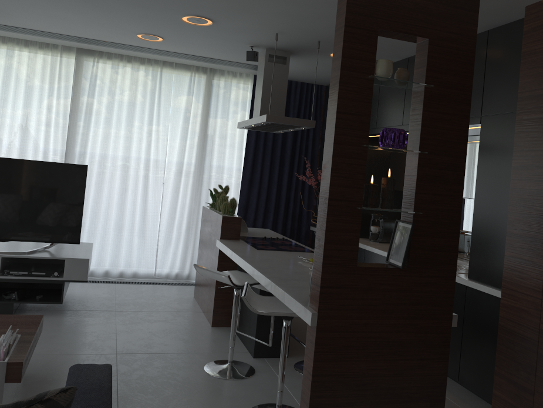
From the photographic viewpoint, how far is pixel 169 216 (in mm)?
6162

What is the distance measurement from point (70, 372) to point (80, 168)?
2.76 metres

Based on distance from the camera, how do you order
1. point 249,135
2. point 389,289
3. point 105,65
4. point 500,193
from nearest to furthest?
point 389,289 → point 500,193 → point 105,65 → point 249,135

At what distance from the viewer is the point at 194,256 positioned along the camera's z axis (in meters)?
6.30

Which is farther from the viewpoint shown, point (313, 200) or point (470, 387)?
point (313, 200)

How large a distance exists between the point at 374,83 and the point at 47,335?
3.08 metres

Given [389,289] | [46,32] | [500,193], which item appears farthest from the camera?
[46,32]

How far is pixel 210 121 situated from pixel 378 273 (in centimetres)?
416

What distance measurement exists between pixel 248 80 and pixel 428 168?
161 inches

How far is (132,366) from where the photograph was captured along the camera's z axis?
3573mm

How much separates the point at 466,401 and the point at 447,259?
1448mm

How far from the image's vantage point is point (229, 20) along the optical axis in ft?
13.2

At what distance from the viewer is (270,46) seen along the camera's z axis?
476 cm

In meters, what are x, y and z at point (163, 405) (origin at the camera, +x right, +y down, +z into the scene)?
(-0.62, 1.14, 3.06)

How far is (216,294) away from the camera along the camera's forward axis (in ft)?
15.0

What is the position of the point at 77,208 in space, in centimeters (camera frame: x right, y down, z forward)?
(-171, 4, 460)

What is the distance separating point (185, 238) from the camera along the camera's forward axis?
20.5ft

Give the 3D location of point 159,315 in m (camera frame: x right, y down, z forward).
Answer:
(-1.01, 1.00, 4.79)

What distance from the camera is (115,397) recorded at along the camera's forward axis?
10.2 ft

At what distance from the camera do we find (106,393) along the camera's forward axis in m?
1.99

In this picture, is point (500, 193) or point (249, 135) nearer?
point (500, 193)

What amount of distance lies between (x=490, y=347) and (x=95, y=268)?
167 inches

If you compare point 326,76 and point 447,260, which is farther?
point 326,76
